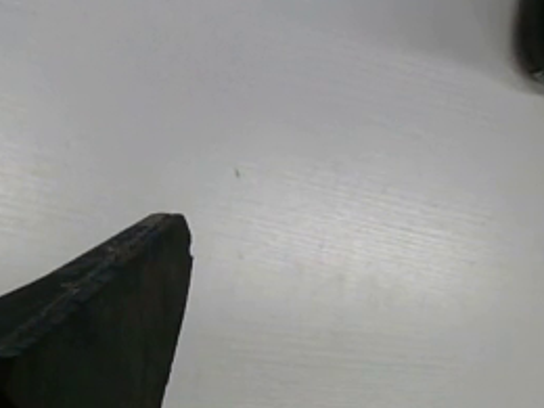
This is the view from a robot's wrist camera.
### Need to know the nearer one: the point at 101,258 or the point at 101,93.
The point at 101,258.

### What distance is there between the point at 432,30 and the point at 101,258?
About 40.3 centimeters.

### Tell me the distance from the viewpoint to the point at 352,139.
About 47.2 centimeters.

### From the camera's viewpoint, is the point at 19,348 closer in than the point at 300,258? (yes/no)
Yes.

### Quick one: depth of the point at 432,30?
About 49.1 centimeters.

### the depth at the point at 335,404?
About 46.2 centimeters.

